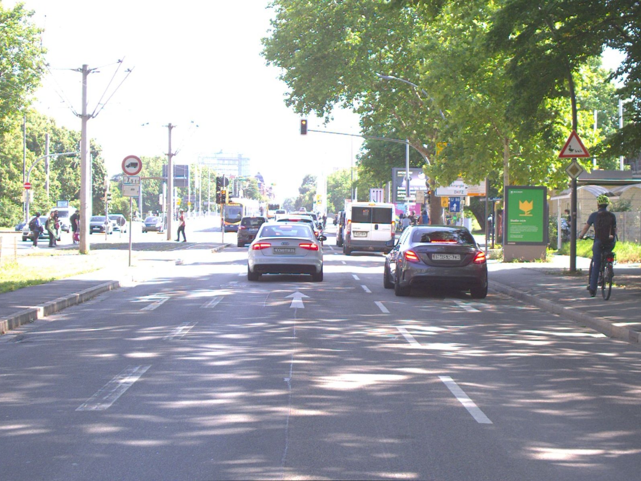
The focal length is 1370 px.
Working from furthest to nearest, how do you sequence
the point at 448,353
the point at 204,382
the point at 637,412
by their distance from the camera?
1. the point at 448,353
2. the point at 204,382
3. the point at 637,412

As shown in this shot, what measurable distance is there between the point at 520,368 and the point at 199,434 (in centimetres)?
577

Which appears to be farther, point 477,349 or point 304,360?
point 477,349

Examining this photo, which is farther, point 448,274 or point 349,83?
point 349,83

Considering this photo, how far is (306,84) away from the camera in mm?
74408

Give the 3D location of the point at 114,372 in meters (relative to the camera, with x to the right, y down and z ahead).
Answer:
(-2.02, 1.29, 13.47)

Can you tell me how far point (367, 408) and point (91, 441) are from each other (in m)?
2.72

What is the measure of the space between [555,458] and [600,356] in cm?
725

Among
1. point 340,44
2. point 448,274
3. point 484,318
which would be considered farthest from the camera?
point 340,44

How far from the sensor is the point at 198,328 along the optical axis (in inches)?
758

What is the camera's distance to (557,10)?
3782 cm

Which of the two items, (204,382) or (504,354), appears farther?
(504,354)

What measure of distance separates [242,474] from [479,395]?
14.7 ft

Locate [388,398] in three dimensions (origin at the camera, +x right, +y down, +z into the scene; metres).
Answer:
(0.59, 1.36, 11.91)

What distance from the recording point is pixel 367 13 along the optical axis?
215ft

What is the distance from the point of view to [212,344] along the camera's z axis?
16611 mm

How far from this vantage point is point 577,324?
2139cm

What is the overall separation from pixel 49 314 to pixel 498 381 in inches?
405

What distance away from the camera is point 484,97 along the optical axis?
45.0m

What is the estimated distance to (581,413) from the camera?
1134cm

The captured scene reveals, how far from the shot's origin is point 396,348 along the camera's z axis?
16400mm

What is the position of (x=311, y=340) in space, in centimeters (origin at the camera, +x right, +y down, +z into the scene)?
(-11, 124, 1723)

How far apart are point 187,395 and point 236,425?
5.62ft
